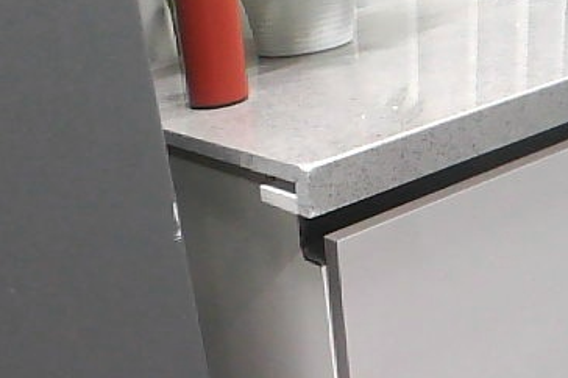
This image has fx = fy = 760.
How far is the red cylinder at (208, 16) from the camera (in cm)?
82.2
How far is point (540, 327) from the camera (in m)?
0.818
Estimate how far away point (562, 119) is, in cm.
72.6
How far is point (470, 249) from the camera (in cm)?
73.0
